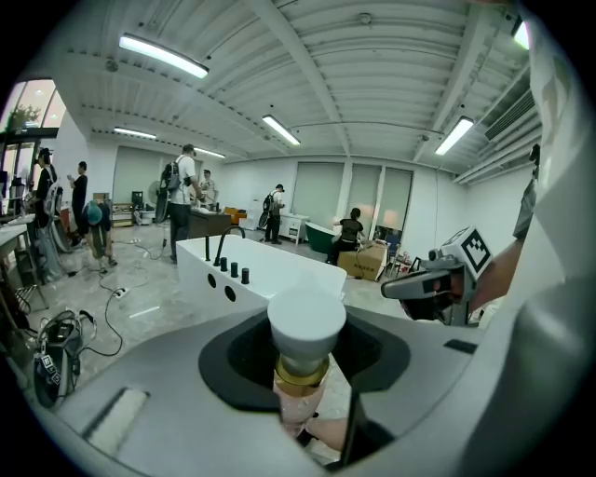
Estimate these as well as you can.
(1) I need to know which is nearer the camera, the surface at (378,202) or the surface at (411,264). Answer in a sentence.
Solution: The surface at (411,264) is closest.
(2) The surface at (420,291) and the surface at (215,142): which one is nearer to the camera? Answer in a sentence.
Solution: The surface at (420,291) is closer.
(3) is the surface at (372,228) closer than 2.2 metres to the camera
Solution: No.
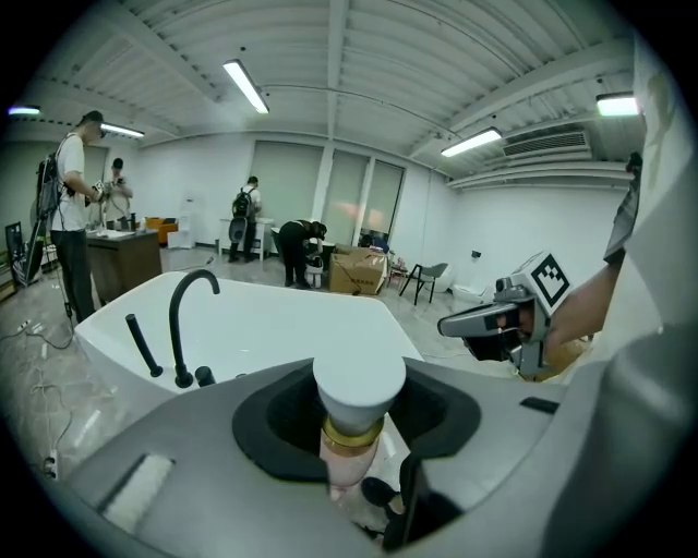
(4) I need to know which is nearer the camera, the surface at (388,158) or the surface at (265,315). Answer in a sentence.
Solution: The surface at (265,315) is closest.
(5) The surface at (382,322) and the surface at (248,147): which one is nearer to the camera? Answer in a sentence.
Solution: The surface at (382,322) is closer.
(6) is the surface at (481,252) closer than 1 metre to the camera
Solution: No.
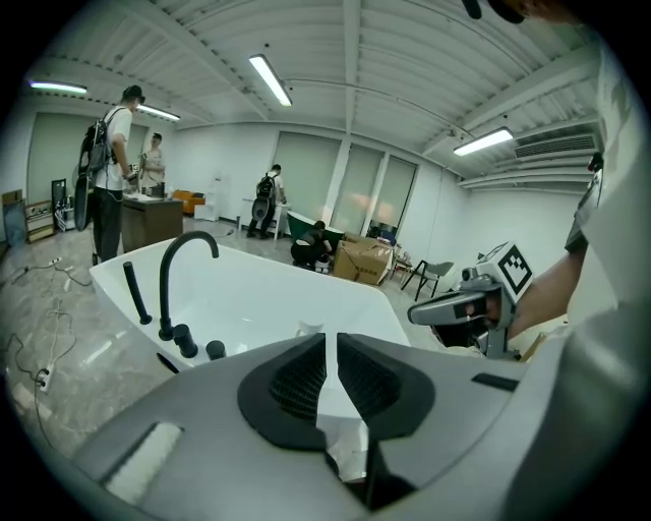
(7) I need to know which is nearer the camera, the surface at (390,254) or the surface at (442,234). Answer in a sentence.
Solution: The surface at (390,254) is closest.
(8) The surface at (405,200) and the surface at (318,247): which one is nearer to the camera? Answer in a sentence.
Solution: The surface at (318,247) is closer.
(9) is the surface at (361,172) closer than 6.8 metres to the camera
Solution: Yes.
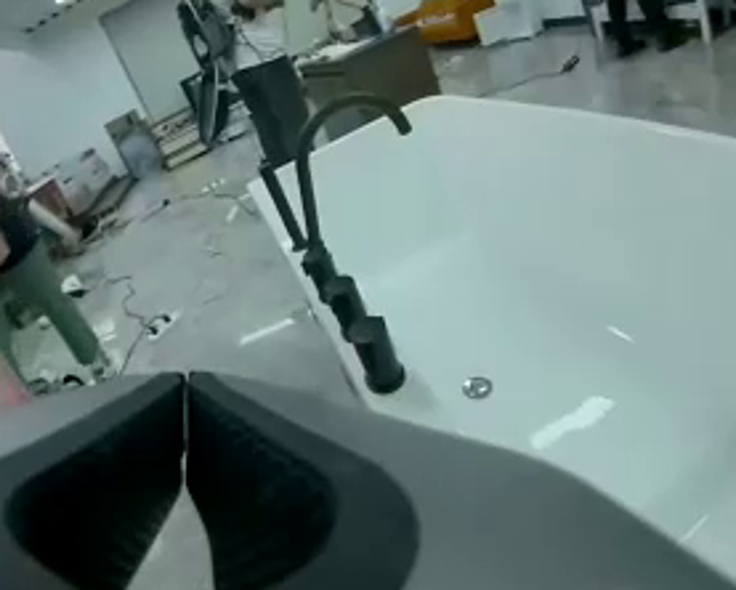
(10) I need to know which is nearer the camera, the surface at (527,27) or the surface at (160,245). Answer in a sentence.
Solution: The surface at (160,245) is closest.
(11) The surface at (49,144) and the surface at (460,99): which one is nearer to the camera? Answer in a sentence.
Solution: The surface at (460,99) is closer.
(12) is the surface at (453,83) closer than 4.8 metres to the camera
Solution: Yes.
